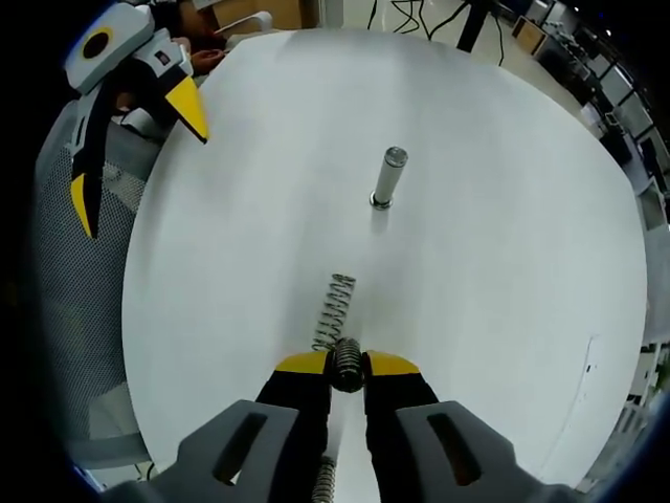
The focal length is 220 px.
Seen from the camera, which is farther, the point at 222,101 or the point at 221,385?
the point at 222,101

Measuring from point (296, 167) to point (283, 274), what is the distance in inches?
3.32

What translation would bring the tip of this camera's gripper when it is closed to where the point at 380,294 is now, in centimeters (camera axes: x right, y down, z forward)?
(2.1, -3.6, 2.1)

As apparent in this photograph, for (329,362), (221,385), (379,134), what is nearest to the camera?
(329,362)

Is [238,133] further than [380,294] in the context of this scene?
Yes

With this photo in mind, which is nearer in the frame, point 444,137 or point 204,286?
point 204,286

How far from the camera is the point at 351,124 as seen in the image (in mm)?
171

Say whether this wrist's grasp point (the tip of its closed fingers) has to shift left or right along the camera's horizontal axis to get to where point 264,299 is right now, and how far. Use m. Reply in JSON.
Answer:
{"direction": "left", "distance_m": 0.059}

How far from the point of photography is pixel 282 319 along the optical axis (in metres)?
0.144

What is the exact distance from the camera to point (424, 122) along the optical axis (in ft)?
0.565

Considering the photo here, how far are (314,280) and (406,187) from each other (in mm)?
98

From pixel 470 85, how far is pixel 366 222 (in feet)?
0.825

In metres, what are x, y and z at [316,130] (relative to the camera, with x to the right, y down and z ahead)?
(-0.023, -0.110, 0.170)

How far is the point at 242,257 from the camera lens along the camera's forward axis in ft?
0.497

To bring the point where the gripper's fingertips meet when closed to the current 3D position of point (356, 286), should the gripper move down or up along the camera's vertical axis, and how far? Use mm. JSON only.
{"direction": "up", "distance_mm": 42}

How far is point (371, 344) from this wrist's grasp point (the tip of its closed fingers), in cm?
2.1

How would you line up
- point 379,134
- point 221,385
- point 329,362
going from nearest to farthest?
point 329,362 < point 221,385 < point 379,134

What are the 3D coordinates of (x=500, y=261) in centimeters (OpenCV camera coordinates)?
(12.9, 0.4, 14.9)

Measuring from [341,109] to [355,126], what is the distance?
1.04 inches

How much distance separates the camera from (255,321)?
0.143 meters

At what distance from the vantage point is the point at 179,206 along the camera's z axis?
0.160 m

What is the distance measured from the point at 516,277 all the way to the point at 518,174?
4.28 inches

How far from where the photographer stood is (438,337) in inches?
5.53

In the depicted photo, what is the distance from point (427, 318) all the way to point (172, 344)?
21.0cm

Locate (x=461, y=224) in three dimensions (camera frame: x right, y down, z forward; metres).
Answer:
(0.091, -0.025, 0.155)

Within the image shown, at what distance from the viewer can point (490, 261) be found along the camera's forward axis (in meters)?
0.150

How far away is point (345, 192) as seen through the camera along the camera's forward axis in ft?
0.522
